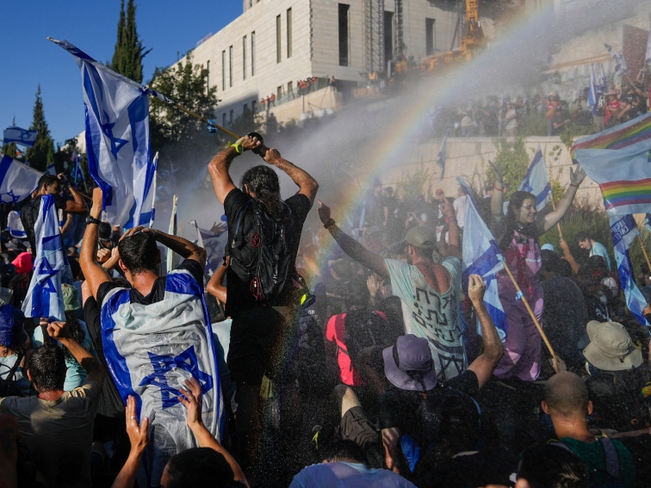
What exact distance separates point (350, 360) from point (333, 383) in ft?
0.63

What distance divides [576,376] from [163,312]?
6.36 feet

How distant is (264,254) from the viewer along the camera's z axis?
3.22 m

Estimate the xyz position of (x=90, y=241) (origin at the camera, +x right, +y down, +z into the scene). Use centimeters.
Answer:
(-122, -1, 320)

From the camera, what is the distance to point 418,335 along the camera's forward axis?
13.6 ft

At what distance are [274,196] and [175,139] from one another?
2333 centimetres

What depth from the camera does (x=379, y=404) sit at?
10.3 ft

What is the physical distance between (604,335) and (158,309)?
305cm

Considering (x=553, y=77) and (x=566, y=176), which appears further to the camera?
(x=553, y=77)

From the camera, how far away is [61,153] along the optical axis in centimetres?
3345

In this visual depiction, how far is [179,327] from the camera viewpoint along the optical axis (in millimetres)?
2610

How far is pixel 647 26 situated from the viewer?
65.3 feet

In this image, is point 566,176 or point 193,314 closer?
point 193,314

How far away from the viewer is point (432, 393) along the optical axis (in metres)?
3.10

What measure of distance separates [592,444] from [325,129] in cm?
2354

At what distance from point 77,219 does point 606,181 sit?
6.93 m

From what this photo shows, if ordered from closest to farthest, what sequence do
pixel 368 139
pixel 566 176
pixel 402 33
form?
1. pixel 566 176
2. pixel 368 139
3. pixel 402 33

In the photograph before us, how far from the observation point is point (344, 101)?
100.0 feet

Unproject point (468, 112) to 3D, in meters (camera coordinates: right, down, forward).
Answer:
(4.12, -3.81, 17.93)

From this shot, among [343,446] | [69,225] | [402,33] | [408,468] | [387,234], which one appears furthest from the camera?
[402,33]

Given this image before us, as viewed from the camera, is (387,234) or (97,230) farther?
(387,234)

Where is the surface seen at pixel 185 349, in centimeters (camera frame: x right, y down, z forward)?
(-59, 45, 261)

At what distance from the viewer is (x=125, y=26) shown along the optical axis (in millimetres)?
29053
